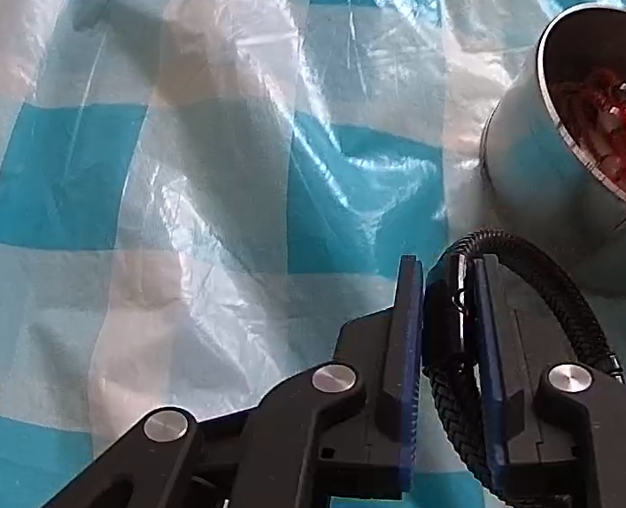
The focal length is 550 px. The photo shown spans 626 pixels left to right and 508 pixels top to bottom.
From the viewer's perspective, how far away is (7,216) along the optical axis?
16.8 centimetres

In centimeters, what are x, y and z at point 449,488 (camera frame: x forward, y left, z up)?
(14.1, -3.4, -6.8)

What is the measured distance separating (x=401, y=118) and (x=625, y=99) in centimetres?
8.9

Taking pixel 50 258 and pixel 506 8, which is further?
pixel 506 8

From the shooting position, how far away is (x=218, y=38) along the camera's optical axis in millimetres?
183

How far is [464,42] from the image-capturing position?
0.203 meters

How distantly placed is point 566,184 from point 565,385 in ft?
0.283

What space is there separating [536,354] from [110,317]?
0.384ft

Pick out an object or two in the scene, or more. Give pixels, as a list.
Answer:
- black braided bracelet (568, 312)

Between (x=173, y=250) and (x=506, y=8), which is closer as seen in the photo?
(x=173, y=250)

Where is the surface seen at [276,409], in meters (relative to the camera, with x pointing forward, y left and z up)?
(0.080, 0.006, -0.023)

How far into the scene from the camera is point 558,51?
0.549 ft

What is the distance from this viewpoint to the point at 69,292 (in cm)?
15.9

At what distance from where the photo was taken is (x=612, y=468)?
5.8cm

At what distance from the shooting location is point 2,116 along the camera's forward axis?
7.02 inches

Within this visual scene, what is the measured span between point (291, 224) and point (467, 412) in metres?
0.081

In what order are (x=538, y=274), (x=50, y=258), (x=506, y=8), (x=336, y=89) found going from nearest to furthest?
(x=538, y=274) → (x=50, y=258) → (x=336, y=89) → (x=506, y=8)

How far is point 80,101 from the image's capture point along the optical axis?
7.27 inches
